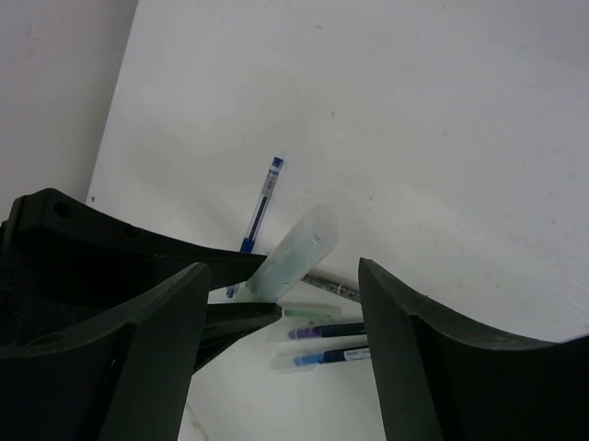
<question>The blue marker near x=248, y=243 right of the gripper? Reply YES or NO.</question>
<answer>NO</answer>
<question>Distance from the jaw tips to the blue marker near x=248, y=243 along the approach axis?</question>
<answer>around 133 millimetres</answer>
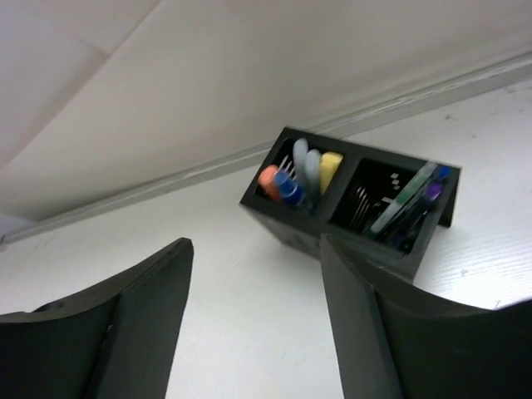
<question>The yellow marker near x=331, y=160 right of the gripper? Reply YES or NO.</question>
<answer>YES</answer>
<question>Distance from the jaw tips to the yellow marker near x=331, y=160 along the approach axis?</question>
<answer>around 165 millimetres</answer>
